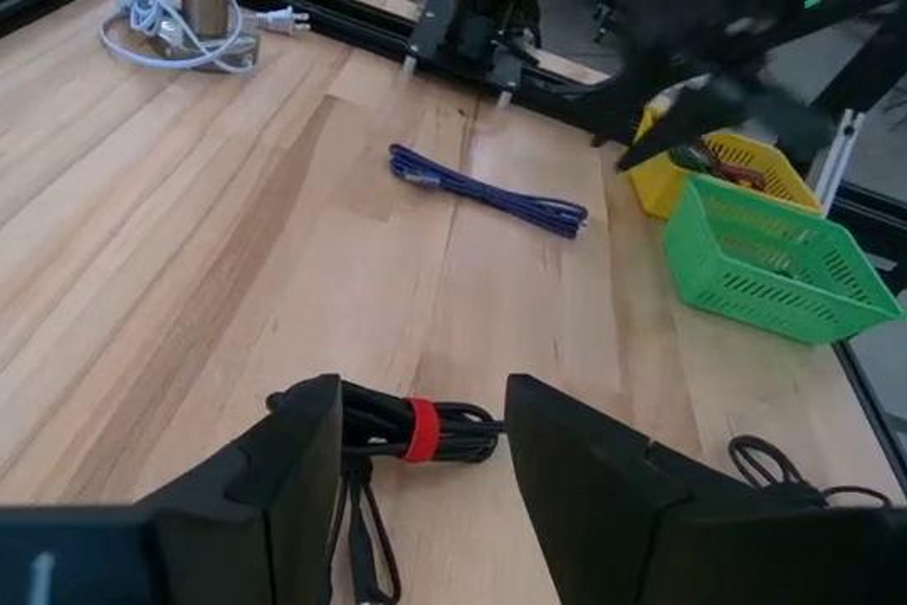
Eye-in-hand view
* **TCP to the red strap along tool axis:** 12.7 centimetres
